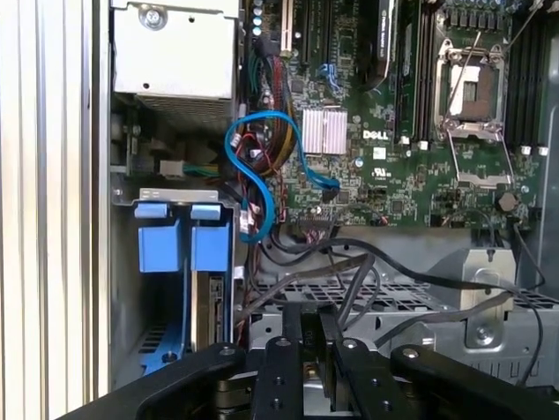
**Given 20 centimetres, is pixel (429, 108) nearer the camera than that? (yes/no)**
No.

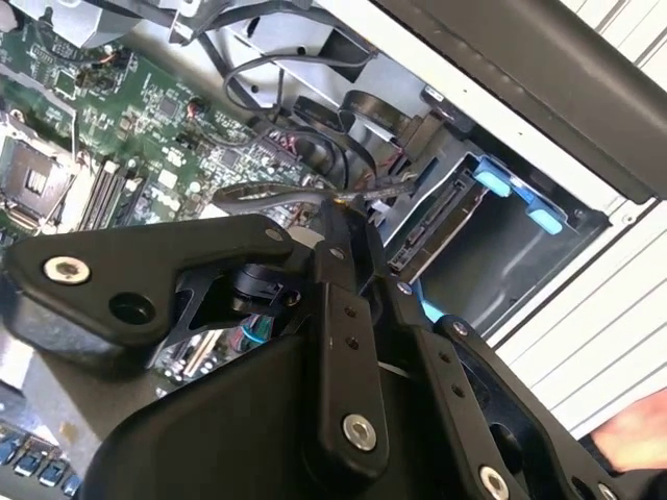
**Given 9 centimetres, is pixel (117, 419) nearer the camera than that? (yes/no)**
Yes.

